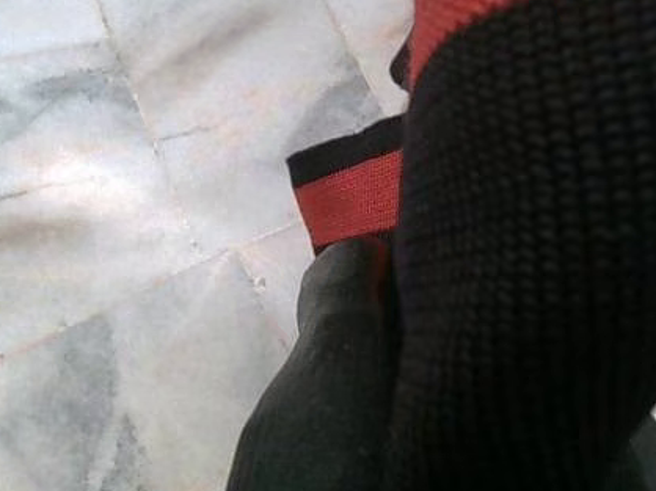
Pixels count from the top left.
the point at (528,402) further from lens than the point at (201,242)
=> Nope.
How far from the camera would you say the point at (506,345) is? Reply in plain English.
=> The point at (506,345) is at a depth of 6.0 cm.
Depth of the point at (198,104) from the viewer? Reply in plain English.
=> The camera sees the point at (198,104) at a depth of 90.1 cm.
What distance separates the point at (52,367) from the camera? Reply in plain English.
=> Relative to the camera, the point at (52,367) sits at a depth of 77.9 cm.
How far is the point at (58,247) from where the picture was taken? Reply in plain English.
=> From the lens, the point at (58,247) is about 83.2 cm away.
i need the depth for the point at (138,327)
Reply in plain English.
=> The z-distance from the camera to the point at (138,327) is 79.6 cm.
